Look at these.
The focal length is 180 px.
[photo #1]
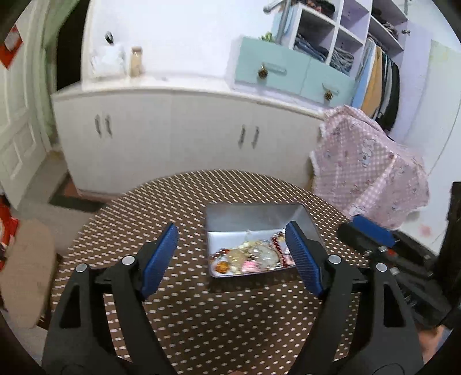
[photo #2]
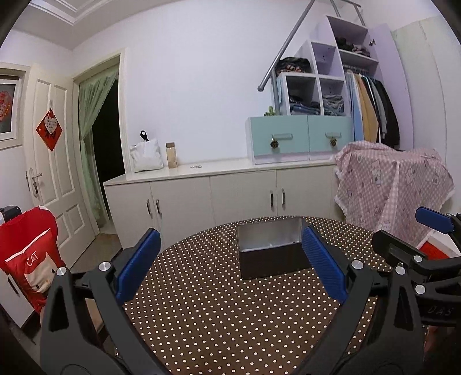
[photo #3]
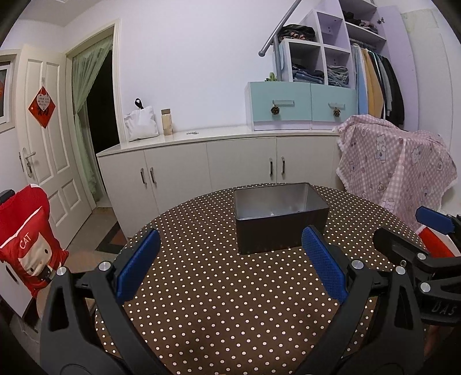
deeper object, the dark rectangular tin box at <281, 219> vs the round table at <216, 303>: The dark rectangular tin box.
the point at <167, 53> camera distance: 1087mm.
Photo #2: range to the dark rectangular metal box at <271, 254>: 266mm.
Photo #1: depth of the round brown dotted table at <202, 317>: 157mm.
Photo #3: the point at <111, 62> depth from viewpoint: 1219mm.
